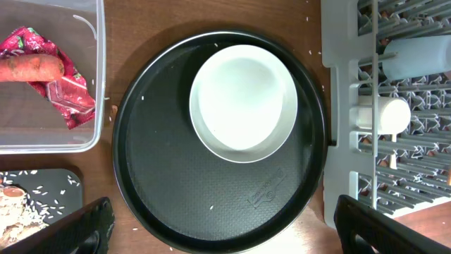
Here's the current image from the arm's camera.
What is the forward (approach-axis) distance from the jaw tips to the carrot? 19.8 centimeters.
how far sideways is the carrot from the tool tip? Left by 22.0 centimeters.
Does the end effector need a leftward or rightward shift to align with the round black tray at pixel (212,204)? Left.
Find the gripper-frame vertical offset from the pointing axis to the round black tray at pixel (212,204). Down by 20.8 centimeters.
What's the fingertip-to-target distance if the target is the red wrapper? 29.7 centimeters.
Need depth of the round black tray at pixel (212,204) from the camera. 37.8 centimeters.
